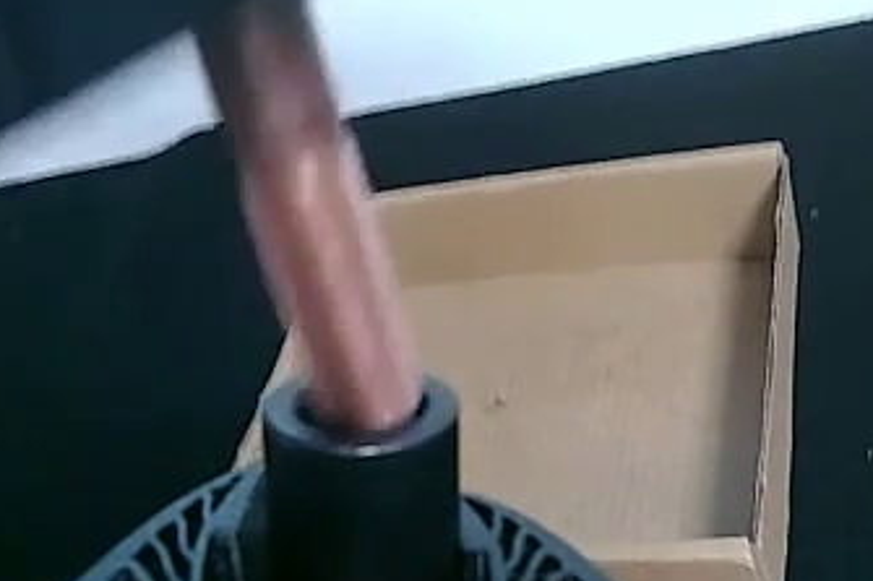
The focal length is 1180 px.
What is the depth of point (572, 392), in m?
0.378
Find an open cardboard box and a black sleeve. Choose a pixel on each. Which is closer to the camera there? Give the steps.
Open cardboard box: at (611, 326), depth ≈ 39.2 cm
Black sleeve: at (347, 574), depth ≈ 11.6 cm
Depths: 11.6 < 39.2
Closer to the camera: black sleeve
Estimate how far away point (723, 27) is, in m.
0.477
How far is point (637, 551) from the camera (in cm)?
30.3
